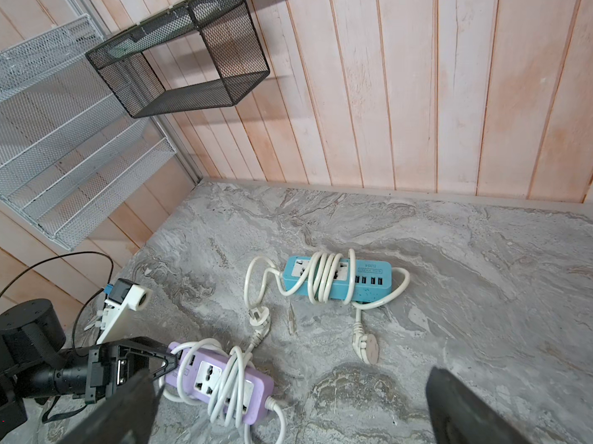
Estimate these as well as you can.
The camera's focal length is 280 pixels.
Operator: How much reach is still needed along the approach axis to get level with the purple power strip @ 259,385, in centimeters? Just the number.
Robot: 17.8
Operator: How far from the camera would you say the blue power strip @ 374,272 is, in centimeters? Just the number.
Robot: 41.3
Operator: To get my fingers lined up with the blue power strip @ 374,272, which way and how far do I move sideways, in centimeters?
Robot: 11.4 to the right
